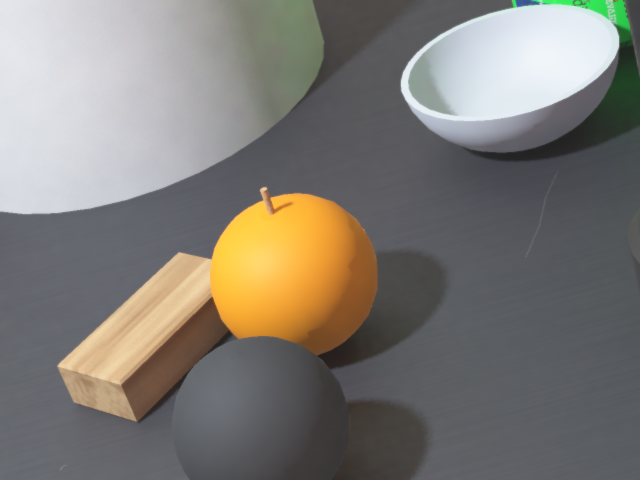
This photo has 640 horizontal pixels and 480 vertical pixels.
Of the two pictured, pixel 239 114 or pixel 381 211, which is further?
pixel 239 114

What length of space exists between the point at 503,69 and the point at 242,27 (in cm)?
11.4

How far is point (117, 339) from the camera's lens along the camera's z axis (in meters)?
0.627

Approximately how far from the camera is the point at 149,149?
0.739m

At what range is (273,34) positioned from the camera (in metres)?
0.758

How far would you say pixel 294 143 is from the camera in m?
0.750

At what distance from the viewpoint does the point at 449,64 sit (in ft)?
2.388

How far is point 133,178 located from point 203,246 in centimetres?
6.3

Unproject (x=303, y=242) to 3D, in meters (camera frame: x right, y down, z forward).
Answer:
(-0.006, 0.001, 0.588)

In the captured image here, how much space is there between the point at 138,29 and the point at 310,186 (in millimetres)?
96

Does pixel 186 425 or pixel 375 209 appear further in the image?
pixel 375 209

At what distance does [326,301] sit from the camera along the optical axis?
588 millimetres

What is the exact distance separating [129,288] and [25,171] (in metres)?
0.092

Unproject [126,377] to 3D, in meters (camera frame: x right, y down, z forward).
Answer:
(-0.068, 0.049, 0.607)

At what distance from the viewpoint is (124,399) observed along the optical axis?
610 mm

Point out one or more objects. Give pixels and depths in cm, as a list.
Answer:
- ball (260, 414): 52.0 cm

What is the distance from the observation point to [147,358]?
0.614m

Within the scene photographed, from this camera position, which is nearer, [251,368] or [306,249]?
[251,368]
